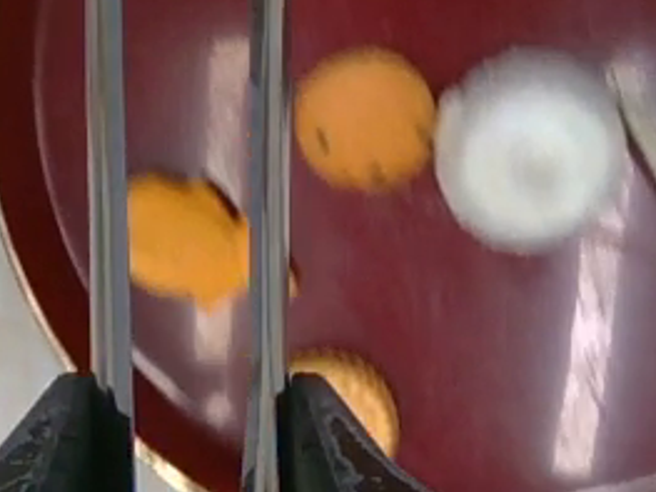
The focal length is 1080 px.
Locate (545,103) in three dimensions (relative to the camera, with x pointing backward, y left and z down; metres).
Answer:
(-0.313, -0.061, -0.040)

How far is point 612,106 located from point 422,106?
2.18 inches

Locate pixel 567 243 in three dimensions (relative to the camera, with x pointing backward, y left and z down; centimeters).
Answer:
(-34.8, -7.4, -0.1)

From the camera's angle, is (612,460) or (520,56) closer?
(520,56)

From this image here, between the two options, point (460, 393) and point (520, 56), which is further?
point (460, 393)

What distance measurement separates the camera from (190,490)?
13.76 inches

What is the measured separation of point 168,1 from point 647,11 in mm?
146

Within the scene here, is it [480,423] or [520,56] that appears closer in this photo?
[520,56]

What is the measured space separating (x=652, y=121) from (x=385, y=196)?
0.270ft

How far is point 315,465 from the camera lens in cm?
11.1

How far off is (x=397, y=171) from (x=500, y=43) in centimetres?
5.0

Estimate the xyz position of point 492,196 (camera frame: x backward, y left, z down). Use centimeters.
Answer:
(-32.0, -4.7, -1.4)

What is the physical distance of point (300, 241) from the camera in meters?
0.351

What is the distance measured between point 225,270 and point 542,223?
98 millimetres

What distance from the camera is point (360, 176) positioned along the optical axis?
0.341 meters

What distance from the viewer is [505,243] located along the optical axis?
0.348 meters

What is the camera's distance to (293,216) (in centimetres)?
34.9

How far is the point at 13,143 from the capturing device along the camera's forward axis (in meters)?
0.337

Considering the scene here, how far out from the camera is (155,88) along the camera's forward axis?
0.344 metres

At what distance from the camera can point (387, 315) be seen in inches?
13.95

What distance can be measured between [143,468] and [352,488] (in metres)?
0.287
